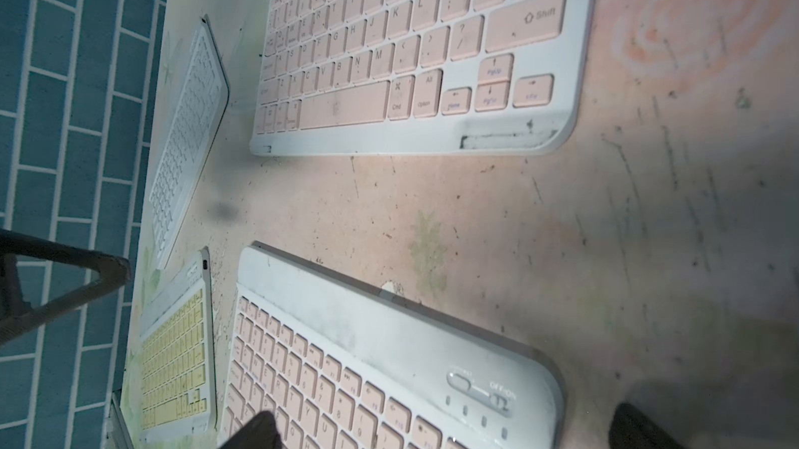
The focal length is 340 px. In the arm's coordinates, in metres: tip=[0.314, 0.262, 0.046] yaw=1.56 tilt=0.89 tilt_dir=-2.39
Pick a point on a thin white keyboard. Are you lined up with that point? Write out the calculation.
Thin white keyboard: at (202, 101)
Where the gripper would land if lowered straight down: (494, 393)
Error right in the picture ≈ -0.345 m
Error up in the picture ≈ 0.206 m
Picture right, in the arm's axes = (cos(yaw), sin(yaw)) = (cos(1.56), sin(1.56)) = (0.011, 1.000)
Picture up, in the arm's axes = (-sin(yaw), cos(yaw)) = (-1.000, 0.011)
Move = error right × picture right + error up × picture up = -0.345 × (0.011, 1.000) + 0.206 × (-1.000, 0.011) = (-0.210, -0.343) m
New position = tip + move = (0.314, 0.262) + (-0.210, -0.343) = (0.104, -0.081) m
Length of the move = √((-0.210)² + (-0.343)²) = 0.402 m
Lined up (within 0.02 m)? 0.402 ≥ 0.02, so no
